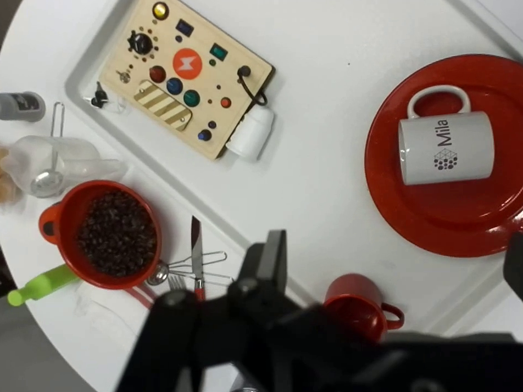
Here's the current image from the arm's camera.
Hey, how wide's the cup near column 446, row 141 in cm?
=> About 10.2 cm across.
